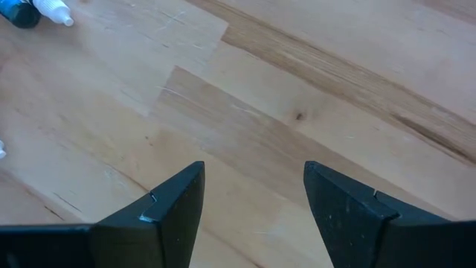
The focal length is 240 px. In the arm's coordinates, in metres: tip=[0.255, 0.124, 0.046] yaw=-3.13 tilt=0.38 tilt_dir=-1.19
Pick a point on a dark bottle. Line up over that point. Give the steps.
Dark bottle: pixel (20, 12)
Where the gripper would land: (265, 160)
Offset right in the image: about -0.171 m
Offset up in the image: about 0.104 m
Image right, in the arm's axes = (cos(yaw), sin(yaw)) = (cos(-3.13), sin(-3.13)) = (-1.000, -0.012)
Image up, in the arm's axes = (-sin(yaw), cos(yaw)) = (0.012, -1.000)
Move = offset right * image right + offset up * image up = -0.171 * (-1.000, -0.012) + 0.104 * (0.012, -1.000) = (0.172, -0.102) m
New position = tip + move = (0.255, 0.124) + (0.172, -0.102) = (0.427, 0.022) m
Distance to move = sqrt(0.172^2 + (-0.102)^2) = 0.200 m
Already lined up (within 0.02 m)? 0.200 >= 0.02, so no
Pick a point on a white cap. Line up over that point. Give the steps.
White cap: pixel (62, 15)
Where the gripper would land: (265, 160)
Offset right in the image: about -0.141 m
Offset up in the image: about 0.102 m
Image right, in the arm's axes = (cos(yaw), sin(yaw)) = (cos(-3.13), sin(-3.13)) = (-1.000, -0.012)
Image up, in the arm's axes = (-sin(yaw), cos(yaw)) = (0.012, -1.000)
Move = offset right * image right + offset up * image up = -0.141 * (-1.000, -0.012) + 0.102 * (0.012, -1.000) = (0.142, -0.100) m
New position = tip + move = (0.255, 0.124) + (0.142, -0.100) = (0.397, 0.024) m
Distance to move = sqrt(0.142^2 + (-0.100)^2) = 0.174 m
Already lined up (within 0.02 m)? 0.174 >= 0.02, so no
